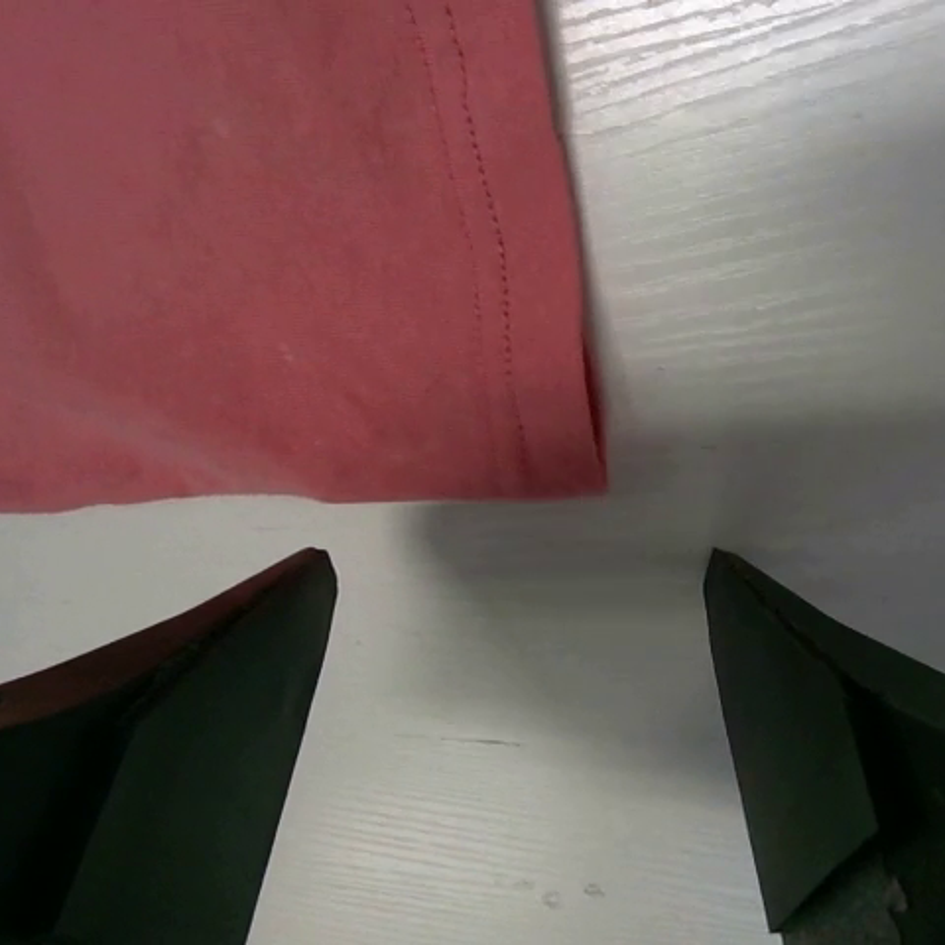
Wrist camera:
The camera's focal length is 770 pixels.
- my fingertips and the cloth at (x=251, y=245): how far apart? Tell me briefly.
- Distance from the fingertips to the cloth: 81 millimeters.
